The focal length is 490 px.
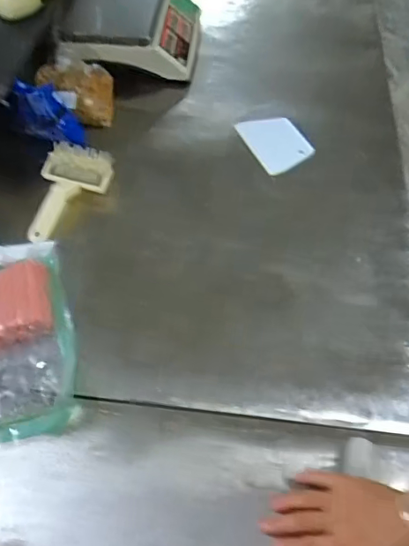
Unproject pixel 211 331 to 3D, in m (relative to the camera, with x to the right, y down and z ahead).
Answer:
(0.009, 0.082, 0.681)

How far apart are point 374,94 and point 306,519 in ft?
2.635

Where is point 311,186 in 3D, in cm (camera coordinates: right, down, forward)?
(18.2, -14.7, 87.9)

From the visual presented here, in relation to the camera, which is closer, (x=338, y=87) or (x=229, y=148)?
(x=229, y=148)

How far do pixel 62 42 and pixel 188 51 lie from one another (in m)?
0.269

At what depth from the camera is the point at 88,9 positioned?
108.2 cm

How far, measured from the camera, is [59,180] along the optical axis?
854mm

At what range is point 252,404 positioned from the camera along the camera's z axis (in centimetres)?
63.6

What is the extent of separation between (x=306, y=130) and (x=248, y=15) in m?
0.445

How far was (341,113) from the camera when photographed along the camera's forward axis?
983 mm

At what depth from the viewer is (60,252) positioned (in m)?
0.779

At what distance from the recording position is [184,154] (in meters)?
0.933

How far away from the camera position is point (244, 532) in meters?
0.547

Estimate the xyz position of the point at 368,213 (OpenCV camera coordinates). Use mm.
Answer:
(264, -95, 828)

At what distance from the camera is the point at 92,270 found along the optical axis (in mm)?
768

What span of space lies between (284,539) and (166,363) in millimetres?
252

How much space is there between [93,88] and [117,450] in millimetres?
698

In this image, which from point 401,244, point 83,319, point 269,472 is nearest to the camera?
point 269,472

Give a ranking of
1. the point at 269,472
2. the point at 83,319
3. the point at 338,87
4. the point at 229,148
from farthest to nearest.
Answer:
the point at 338,87 → the point at 229,148 → the point at 83,319 → the point at 269,472

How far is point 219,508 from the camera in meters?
0.562

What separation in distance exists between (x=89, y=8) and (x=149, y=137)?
34.4 cm

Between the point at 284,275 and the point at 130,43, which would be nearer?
the point at 284,275

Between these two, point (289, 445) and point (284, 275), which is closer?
point (289, 445)
